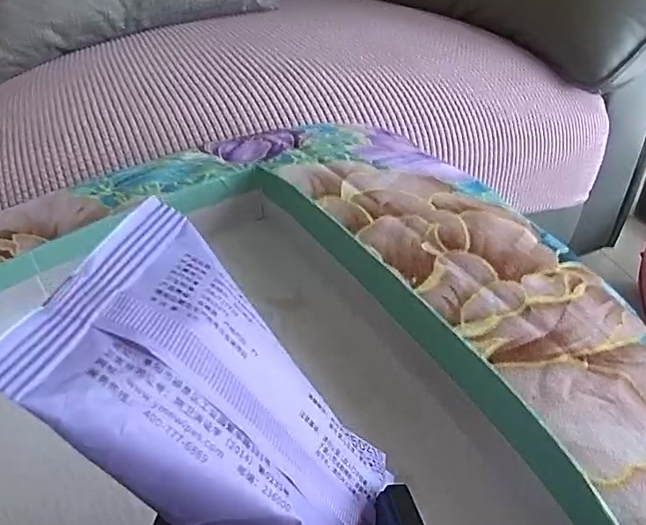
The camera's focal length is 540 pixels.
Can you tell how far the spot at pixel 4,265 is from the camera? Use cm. ~22.6 cm.
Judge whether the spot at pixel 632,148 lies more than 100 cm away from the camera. No.
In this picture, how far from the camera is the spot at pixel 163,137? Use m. ~0.418 m.
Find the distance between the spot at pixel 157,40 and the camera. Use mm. ~611 mm.
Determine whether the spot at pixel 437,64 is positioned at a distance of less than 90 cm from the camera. Yes.
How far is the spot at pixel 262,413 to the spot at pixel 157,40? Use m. ~0.627 m.
